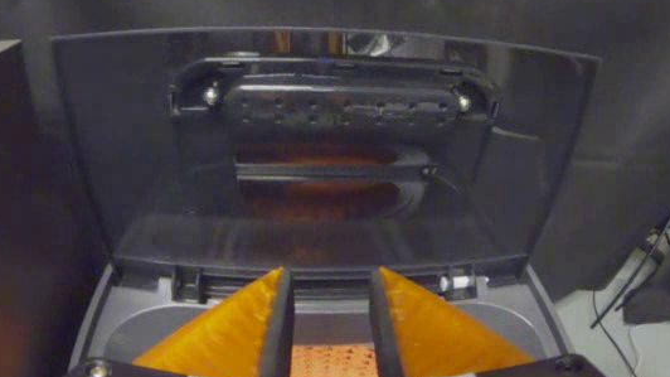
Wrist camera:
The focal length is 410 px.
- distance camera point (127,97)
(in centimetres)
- Looks like 21.8 centimetres.
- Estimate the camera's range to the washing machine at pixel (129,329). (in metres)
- Somewhere near 0.275 metres.
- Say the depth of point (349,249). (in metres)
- 0.309 metres from the camera.
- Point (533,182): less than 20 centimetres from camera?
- no
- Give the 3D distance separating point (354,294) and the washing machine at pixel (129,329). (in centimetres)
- My estimate is 17.9 centimetres.
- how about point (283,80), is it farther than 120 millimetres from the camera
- yes
